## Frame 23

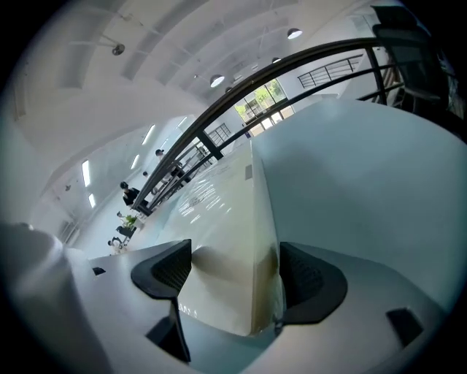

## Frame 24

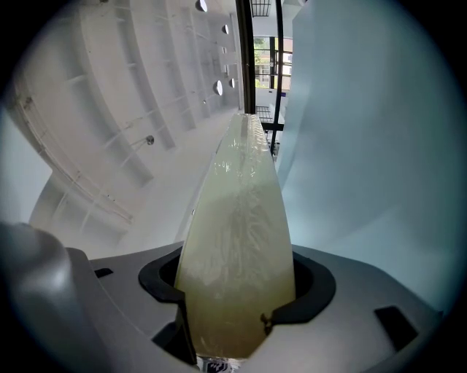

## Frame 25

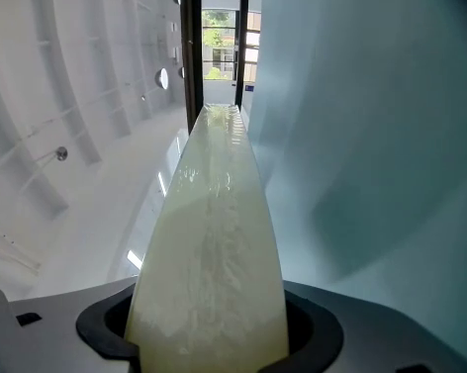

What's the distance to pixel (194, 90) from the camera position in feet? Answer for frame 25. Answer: 1.9 ft
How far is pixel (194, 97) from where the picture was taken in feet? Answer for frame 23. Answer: 14.2 ft
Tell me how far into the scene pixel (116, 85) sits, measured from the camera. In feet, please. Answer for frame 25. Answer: 9.1 ft
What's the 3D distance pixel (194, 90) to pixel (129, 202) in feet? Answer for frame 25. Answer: 7.8 ft
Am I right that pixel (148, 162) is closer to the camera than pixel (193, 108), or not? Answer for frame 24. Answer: yes
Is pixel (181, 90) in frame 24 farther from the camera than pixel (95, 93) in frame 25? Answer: yes
